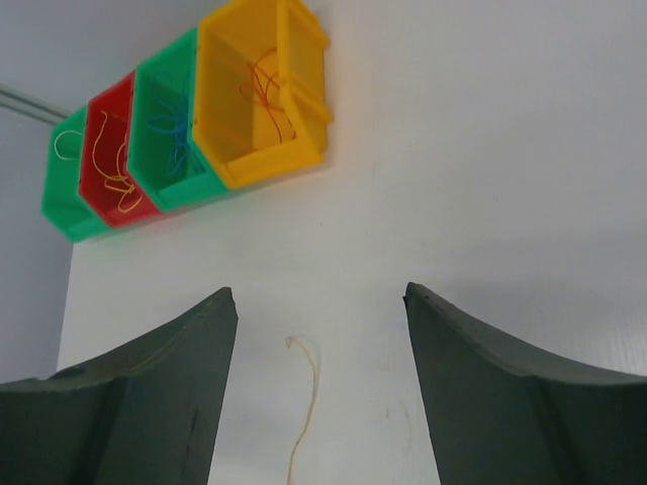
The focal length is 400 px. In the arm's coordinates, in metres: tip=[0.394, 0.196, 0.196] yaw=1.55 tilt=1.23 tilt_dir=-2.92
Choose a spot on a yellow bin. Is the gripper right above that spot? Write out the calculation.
Yellow bin: at (261, 115)
Spot straight below the gripper: (459, 325)
Gap right in the image ~ -0.196 m
Gap up in the image ~ 0.243 m
Image right, in the arm's axes = (cos(yaw), sin(yaw)) = (cos(1.55), sin(1.55)) = (0.021, 1.000)
Image up, in the arm's axes = (-sin(yaw), cos(yaw)) = (-1.000, 0.021)
Move = gap right * image right + gap up * image up = -0.196 * (0.021, 1.000) + 0.243 * (-1.000, 0.021) = (-0.247, -0.191) m
Target = tip + move = (0.394, 0.196) + (-0.247, -0.191) = (0.147, 0.005) m
Distance to move = sqrt((-0.247)**2 + (-0.191)**2) = 0.312 m
Lined up (within 0.02 m)? 0.312 >= 0.02, so no
